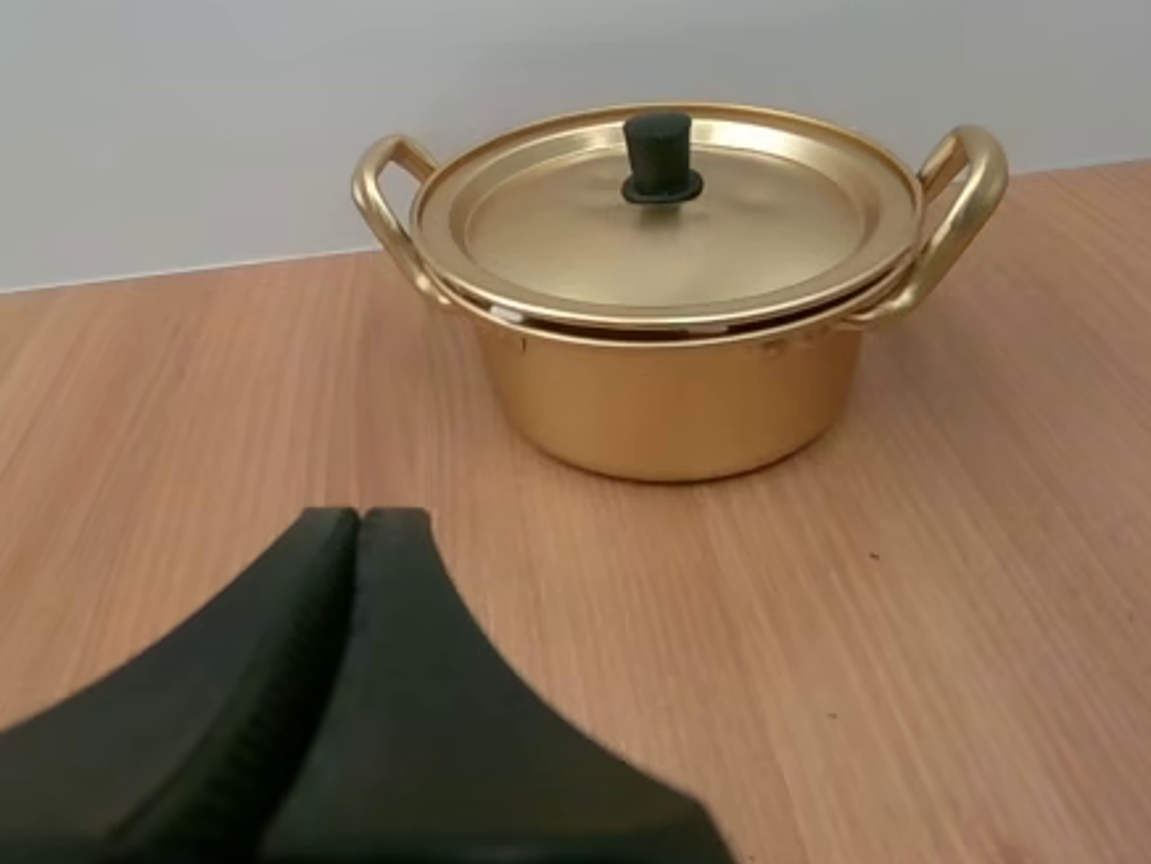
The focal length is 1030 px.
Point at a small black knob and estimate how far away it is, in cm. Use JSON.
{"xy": [661, 159], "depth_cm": 33.1}
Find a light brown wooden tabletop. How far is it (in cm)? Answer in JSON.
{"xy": [9, 455], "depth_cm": 38.7}
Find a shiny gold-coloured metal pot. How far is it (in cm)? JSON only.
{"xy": [669, 400], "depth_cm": 30.2}
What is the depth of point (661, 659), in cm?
27.3
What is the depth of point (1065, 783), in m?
0.229
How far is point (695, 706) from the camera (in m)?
0.258
